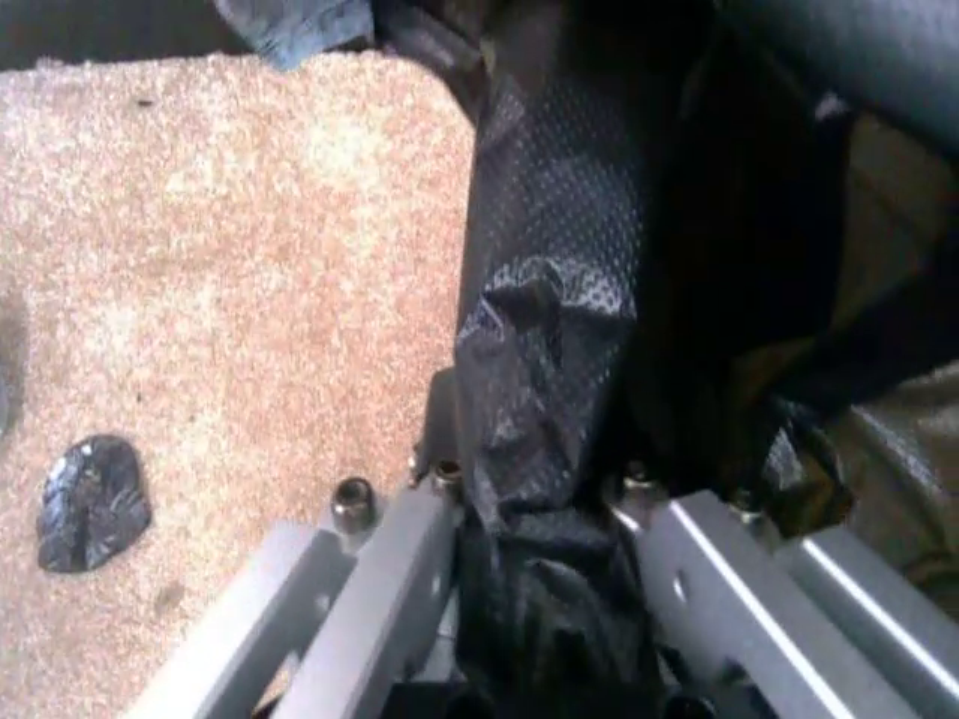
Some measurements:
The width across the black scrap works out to 6.5 centimeters.
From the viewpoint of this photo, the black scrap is 29.2 centimeters away.
